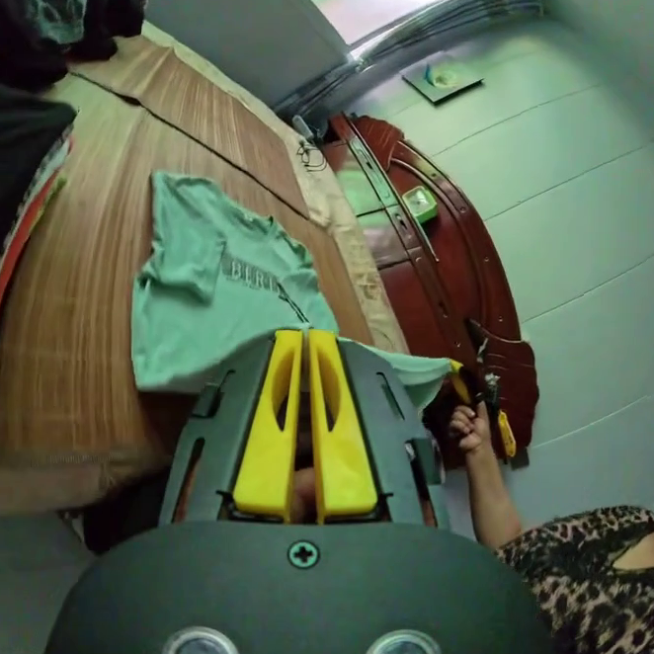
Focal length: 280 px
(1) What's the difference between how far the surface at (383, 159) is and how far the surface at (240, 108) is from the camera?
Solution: 587mm
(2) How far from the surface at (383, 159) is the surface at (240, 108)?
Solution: 954mm
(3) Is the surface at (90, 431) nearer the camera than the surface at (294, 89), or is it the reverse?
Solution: The surface at (90, 431)
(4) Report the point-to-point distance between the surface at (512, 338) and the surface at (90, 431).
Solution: 1452mm
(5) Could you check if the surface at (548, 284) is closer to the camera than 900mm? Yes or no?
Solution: No
